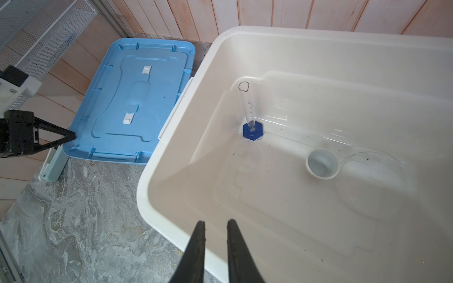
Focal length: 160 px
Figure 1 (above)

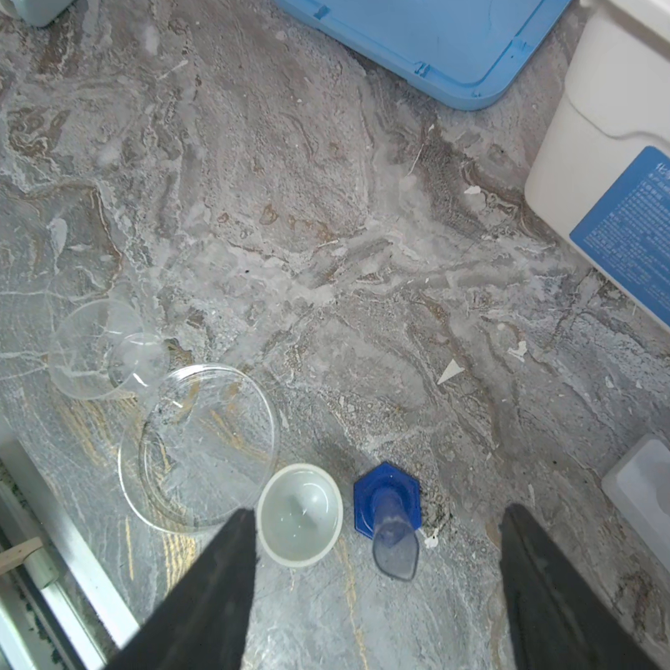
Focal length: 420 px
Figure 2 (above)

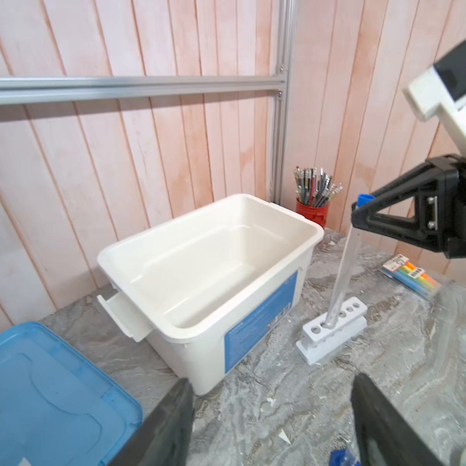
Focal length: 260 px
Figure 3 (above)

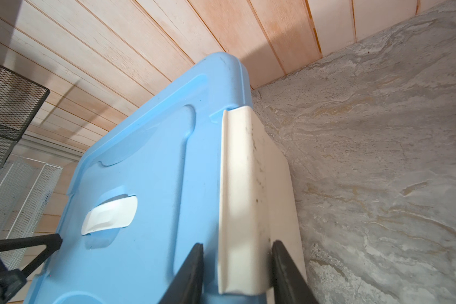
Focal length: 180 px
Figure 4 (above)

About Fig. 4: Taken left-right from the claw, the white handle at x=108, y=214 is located 0.13 m left.
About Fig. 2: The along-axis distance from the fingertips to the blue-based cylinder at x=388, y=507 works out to 0.09 m.
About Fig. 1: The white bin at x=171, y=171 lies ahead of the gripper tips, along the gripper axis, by 0.09 m.
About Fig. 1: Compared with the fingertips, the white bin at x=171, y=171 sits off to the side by 0.05 m left.
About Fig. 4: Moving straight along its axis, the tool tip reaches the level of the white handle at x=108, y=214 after 0.07 m.
